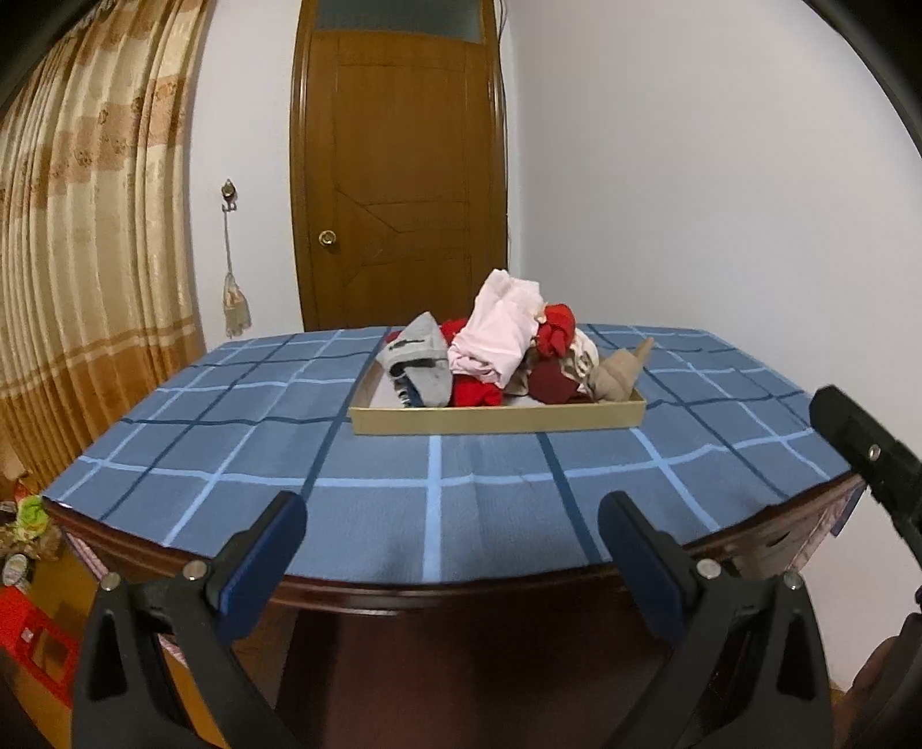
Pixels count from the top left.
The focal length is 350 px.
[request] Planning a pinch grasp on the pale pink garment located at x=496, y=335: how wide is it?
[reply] 2.7 in
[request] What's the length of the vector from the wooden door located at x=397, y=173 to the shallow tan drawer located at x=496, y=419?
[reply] 48.9 in
